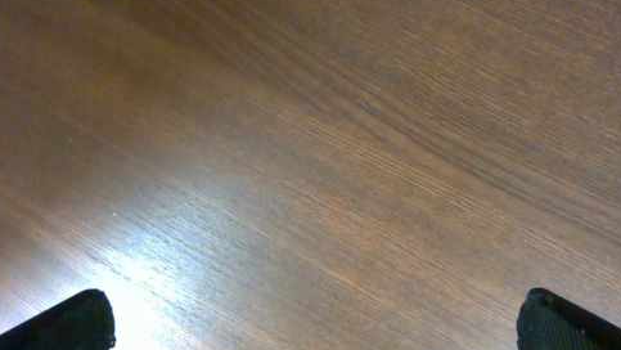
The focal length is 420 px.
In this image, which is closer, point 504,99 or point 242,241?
point 504,99

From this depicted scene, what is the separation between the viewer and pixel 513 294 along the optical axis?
26.8cm

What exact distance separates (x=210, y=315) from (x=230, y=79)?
0.614 ft

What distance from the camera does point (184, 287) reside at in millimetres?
342

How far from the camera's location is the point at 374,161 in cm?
28.1

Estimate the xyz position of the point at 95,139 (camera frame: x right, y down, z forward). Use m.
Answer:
(-0.177, -0.029, 0.347)

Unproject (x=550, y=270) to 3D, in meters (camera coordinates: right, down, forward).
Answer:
(0.151, 0.060, 0.259)

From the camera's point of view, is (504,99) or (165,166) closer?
(504,99)

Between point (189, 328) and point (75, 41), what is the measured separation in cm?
25.2

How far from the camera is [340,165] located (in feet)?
0.948

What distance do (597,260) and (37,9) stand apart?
1.490 ft

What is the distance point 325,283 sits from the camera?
30.5 cm

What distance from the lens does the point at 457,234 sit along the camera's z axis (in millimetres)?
272

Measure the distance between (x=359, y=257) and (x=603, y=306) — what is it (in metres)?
0.154

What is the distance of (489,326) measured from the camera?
275 millimetres

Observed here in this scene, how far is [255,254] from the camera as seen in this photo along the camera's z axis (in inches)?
12.54

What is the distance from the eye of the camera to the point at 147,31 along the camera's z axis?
0.318 metres

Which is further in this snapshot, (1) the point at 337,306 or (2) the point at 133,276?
(2) the point at 133,276

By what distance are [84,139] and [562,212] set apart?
361 mm

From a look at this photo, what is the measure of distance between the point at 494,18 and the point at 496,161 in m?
0.087

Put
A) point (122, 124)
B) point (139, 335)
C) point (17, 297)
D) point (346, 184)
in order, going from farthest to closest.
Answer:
point (17, 297) > point (139, 335) > point (122, 124) > point (346, 184)

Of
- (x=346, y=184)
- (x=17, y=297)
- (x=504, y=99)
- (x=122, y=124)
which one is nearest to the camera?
(x=504, y=99)

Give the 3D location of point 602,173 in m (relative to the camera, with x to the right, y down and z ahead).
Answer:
(0.174, -0.001, 0.242)
